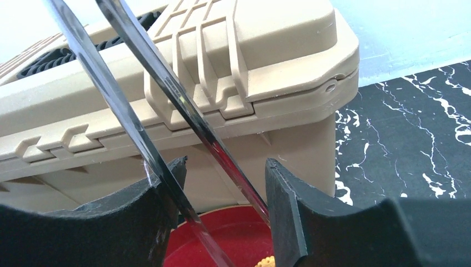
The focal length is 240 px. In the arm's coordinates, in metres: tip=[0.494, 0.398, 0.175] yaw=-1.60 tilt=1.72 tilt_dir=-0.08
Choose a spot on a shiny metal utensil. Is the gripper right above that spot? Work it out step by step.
Shiny metal utensil: pixel (118, 14)
Spot straight below the gripper: (280, 258)
Offset right in the picture ≈ 0.005 m (measured in the arm's xy plane; from this camera angle, the point appears left of the landing spot)
Offset up in the picture ≈ -0.019 m (measured in the arm's xy plane; from this camera angle, the point appears above the landing spot)
Picture right, in the arm's axes = (cos(yaw), sin(yaw)) = (cos(-1.60), sin(-1.60)) = (-0.029, -1.000)
Picture up, in the arm's axes = (-sin(yaw), cos(yaw)) = (1.000, -0.029)
Move = offset right × picture right + offset up × picture up = 0.005 × (-0.029, -1.000) + (-0.019) × (1.000, -0.029) = (-0.019, -0.004) m
New position = tip + move = (0.494, 0.398) + (-0.019, -0.004) = (0.475, 0.394) m
Length of the move = √((-0.019)² + (-0.004)²) = 0.019 m
Lined up (within 0.02 m)? 0.019 < 0.02, so yes
